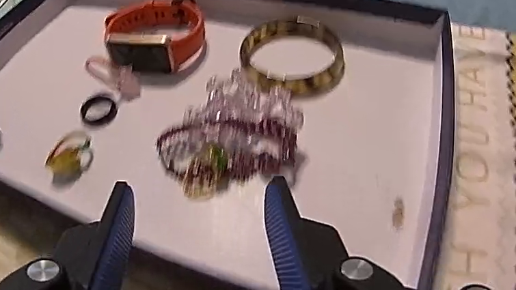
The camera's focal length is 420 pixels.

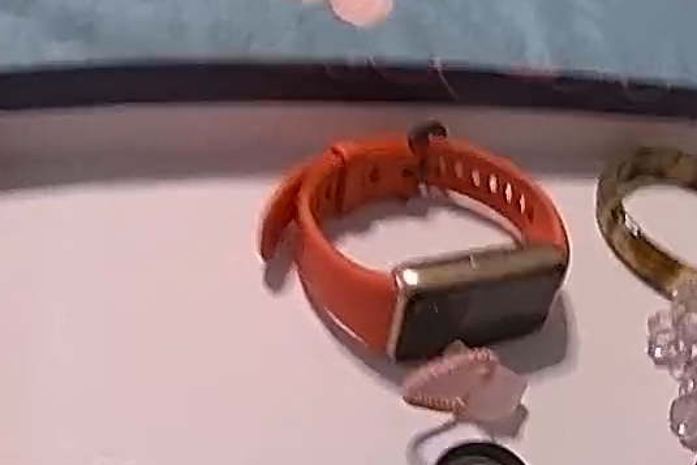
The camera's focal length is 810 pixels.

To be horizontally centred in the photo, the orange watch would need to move left.
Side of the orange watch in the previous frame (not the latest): left.
